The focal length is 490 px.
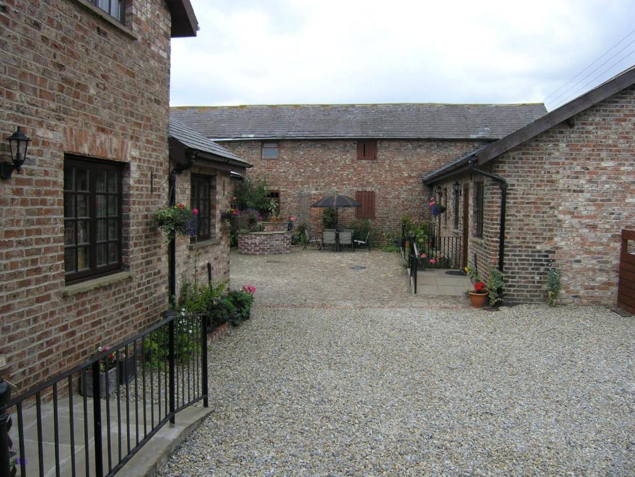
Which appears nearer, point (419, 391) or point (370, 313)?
point (419, 391)

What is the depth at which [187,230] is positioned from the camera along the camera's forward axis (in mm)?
6742

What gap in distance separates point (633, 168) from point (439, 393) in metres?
6.76

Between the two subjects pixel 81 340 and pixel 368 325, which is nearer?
pixel 81 340

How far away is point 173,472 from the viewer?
11.9ft

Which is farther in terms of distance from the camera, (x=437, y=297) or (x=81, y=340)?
(x=437, y=297)

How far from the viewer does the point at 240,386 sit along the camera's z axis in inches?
216

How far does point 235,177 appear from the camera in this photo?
19.5 m

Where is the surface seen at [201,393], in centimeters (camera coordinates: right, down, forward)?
(-125, 168, 525)

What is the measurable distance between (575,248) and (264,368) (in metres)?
6.69

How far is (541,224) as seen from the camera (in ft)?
30.8

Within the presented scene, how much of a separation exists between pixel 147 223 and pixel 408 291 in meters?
6.74

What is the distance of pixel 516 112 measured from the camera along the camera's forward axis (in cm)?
2407

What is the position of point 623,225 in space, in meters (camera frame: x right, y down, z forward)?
(5.86, -0.25, 9.31)

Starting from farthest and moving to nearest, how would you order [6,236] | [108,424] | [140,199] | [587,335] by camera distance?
[587,335] > [140,199] > [6,236] > [108,424]

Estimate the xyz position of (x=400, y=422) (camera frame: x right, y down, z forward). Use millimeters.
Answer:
(788, 1744, 4618)

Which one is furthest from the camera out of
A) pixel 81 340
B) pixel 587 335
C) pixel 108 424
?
pixel 587 335

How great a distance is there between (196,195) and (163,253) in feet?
6.32

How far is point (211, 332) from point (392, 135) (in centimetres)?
1661

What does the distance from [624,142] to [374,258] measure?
980cm

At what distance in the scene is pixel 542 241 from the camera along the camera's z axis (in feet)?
30.8

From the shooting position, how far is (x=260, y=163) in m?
22.8

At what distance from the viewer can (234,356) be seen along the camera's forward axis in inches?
259
